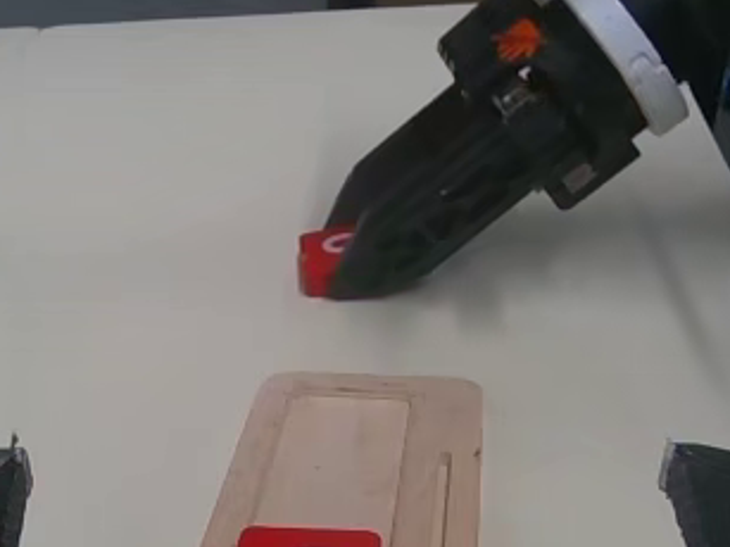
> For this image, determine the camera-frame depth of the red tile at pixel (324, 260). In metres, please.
Around 0.289 m.
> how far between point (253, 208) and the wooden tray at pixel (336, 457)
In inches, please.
Around 6.1 in.
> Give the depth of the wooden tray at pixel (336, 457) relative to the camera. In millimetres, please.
Around 214 mm.
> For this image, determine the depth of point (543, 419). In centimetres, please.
Around 23.5 cm.
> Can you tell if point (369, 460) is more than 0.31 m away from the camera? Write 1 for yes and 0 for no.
0
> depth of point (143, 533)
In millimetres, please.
Around 202 mm.
